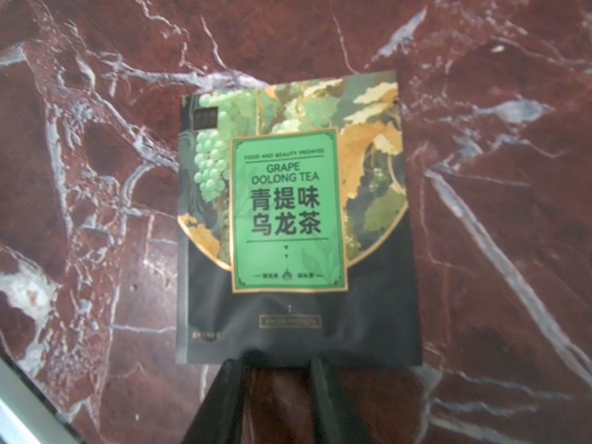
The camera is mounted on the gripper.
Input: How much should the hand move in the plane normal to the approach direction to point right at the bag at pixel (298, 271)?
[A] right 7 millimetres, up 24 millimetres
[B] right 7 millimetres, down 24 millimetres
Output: A
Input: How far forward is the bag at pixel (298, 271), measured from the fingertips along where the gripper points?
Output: 17 millimetres
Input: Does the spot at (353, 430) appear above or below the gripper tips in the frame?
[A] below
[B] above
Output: A
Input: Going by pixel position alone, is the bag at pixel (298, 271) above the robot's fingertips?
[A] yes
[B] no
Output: A
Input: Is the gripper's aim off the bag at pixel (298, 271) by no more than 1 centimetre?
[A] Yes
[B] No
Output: B
